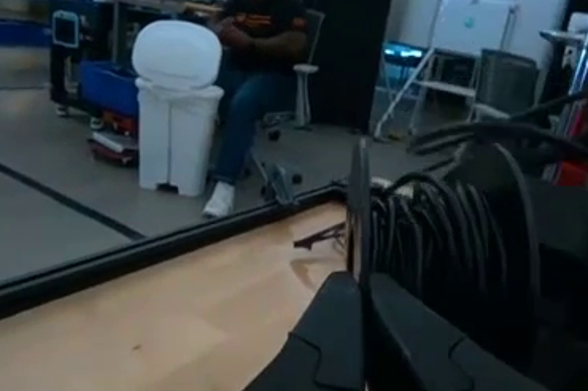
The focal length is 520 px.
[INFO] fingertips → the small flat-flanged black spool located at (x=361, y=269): 1 centimetre
